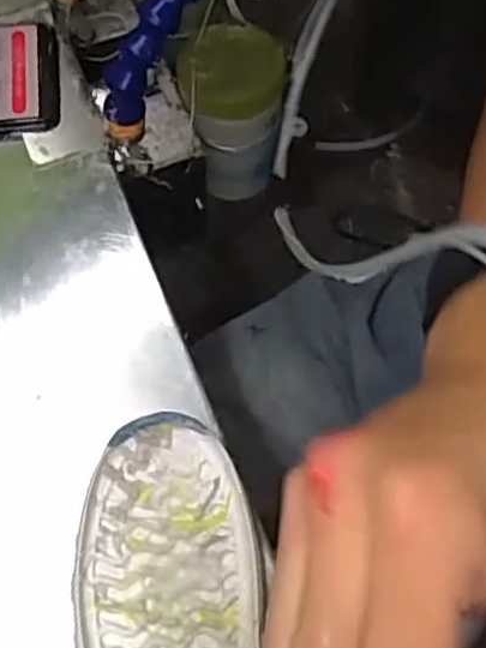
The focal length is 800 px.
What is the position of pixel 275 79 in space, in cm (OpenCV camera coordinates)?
(2.2, -16.6, 53.0)

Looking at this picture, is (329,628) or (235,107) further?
(235,107)

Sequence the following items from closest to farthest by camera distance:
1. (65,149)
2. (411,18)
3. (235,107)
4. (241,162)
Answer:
1. (65,149)
2. (235,107)
3. (241,162)
4. (411,18)

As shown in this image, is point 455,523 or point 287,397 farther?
point 287,397

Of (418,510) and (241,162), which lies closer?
(418,510)

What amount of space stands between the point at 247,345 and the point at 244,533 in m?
0.226

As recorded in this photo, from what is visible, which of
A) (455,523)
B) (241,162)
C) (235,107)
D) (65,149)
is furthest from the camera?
(241,162)

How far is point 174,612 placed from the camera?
399 mm

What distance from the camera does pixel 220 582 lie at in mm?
403

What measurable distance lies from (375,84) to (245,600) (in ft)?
2.795

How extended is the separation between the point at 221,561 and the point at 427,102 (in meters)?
0.887

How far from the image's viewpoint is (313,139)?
1.239 meters

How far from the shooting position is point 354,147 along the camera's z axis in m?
1.259

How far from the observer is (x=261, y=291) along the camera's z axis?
107.2 cm

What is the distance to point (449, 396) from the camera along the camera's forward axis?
235 mm

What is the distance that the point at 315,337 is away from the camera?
59.2cm

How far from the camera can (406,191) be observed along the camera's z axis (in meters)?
1.249

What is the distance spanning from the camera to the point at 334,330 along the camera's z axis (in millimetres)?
587

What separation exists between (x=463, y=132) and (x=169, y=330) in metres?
0.864

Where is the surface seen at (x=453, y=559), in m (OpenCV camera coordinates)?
(0.048, 0.054, 0.196)

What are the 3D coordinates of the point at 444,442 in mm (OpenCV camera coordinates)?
(51, 29, 213)

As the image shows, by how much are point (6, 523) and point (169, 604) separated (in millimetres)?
92
